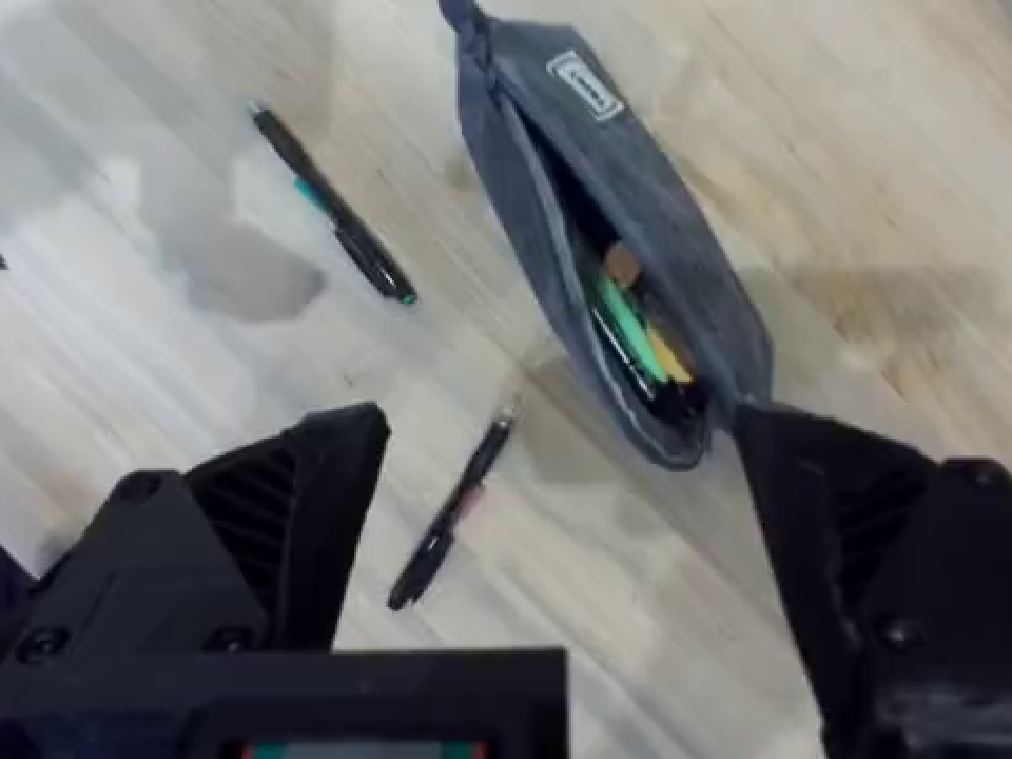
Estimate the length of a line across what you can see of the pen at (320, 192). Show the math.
Real size ≈ 14.0 cm
Edges: (250, 103), (409, 305)
Size in pixels = sqrt((409 - 250)^2 + (305 - 103)^2) = 257 px
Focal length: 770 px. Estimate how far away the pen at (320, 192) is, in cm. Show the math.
Distance = focal length * real size / size in pixels = 770 * 14.0 / 257 = 41.9 cm
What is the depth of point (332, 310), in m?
0.434
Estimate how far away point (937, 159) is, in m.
0.386
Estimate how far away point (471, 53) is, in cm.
32.4
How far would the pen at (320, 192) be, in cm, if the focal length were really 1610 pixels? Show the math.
Distance = focal length * real size / size in pixels = 1610 * 14.0 / 257 = 87.7 cm
